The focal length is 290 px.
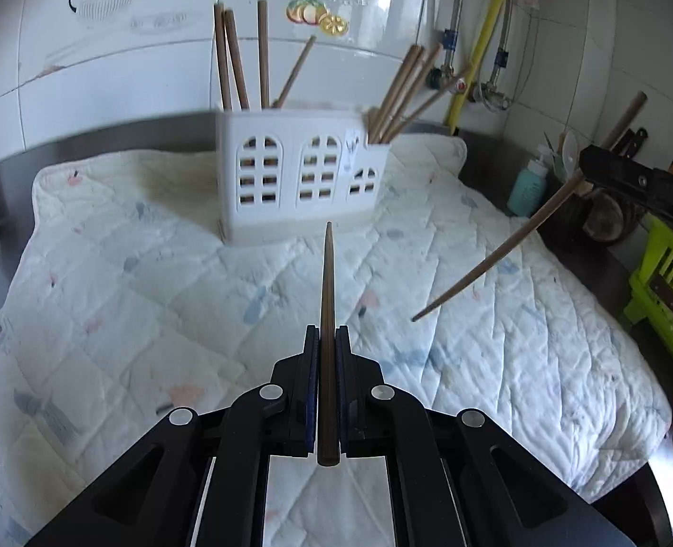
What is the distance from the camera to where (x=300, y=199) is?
29.8 centimetres

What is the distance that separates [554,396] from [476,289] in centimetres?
15.2

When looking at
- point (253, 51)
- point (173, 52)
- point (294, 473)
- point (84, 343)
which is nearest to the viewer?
point (294, 473)

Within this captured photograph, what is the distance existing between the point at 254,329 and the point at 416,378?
0.435ft

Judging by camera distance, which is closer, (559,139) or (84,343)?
(84,343)

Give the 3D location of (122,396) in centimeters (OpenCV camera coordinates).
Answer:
(-14.9, 8.9, 15.2)

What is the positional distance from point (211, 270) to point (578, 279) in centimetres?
53.5

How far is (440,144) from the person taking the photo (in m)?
0.501

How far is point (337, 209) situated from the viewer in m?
0.330

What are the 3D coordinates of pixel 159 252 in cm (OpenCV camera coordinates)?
(-18.8, -2.1, 26.9)

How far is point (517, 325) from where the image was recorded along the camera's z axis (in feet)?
0.879

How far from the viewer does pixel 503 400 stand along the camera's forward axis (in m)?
0.199

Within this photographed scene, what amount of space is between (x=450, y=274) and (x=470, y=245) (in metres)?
0.086

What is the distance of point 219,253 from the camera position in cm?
28.4

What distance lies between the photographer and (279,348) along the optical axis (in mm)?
215

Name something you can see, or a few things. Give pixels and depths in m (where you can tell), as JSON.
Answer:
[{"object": "quilted mat", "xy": [136, 296], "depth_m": 0.221}, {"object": "green crate", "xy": [644, 300]}, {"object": "white utensil holder", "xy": [302, 177], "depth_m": 0.282}, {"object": "brown wooden chopstick", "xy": [327, 286], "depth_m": 0.162}]

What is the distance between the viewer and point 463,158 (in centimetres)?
54.8

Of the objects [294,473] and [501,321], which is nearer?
[294,473]
